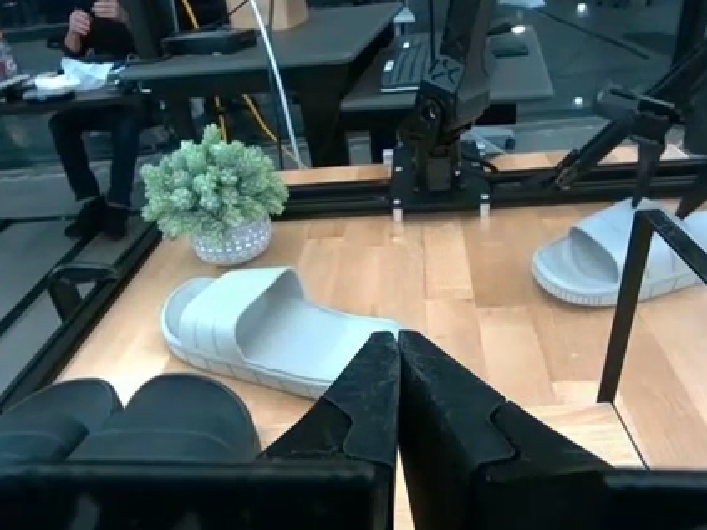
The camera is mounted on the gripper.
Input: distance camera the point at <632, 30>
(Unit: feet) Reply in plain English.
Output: Somewhere near 11.3 ft.
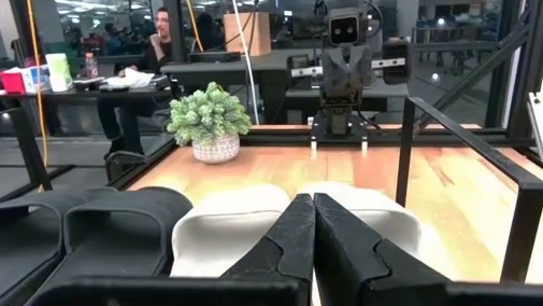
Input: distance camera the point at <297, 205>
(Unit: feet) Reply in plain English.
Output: Somewhere near 0.3 ft.
